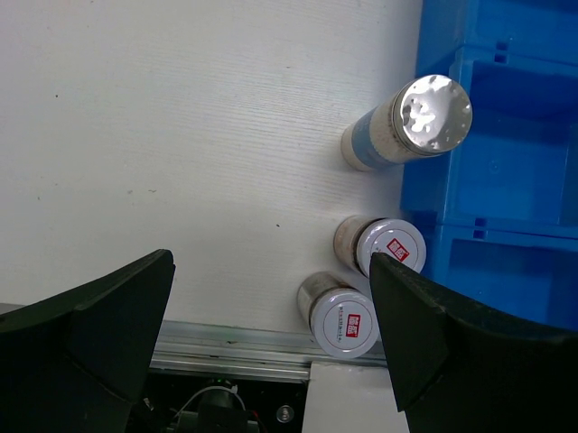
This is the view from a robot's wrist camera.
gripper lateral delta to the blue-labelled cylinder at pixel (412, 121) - 98 millimeters right.
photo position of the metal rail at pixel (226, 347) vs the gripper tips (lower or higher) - Lower.
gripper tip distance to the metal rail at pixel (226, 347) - 289 millimeters.
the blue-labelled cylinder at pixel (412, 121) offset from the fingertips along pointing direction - 135 millimeters.
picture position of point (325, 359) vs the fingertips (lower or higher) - Lower.
